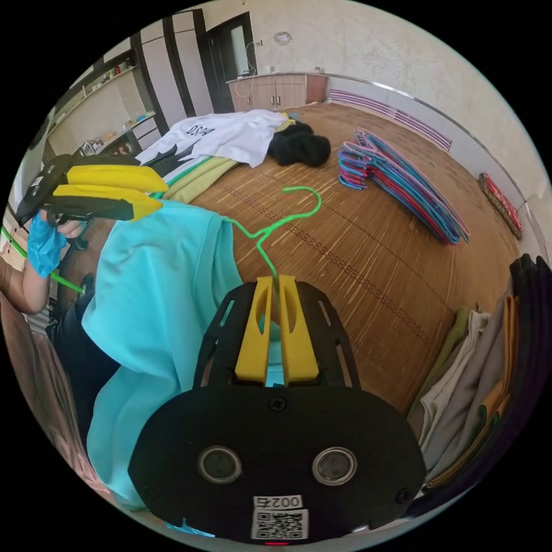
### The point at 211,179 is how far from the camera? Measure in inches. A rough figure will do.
The point at 211,179 sits about 15 inches away.

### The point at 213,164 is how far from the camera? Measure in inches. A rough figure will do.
The point at 213,164 sits about 15 inches away.

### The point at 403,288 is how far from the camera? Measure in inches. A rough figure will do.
The point at 403,288 sits about 10 inches away.

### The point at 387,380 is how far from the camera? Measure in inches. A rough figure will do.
The point at 387,380 sits about 8 inches away.

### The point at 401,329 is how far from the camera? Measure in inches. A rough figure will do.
The point at 401,329 sits about 9 inches away.

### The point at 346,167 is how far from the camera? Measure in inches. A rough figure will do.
The point at 346,167 sits about 13 inches away.

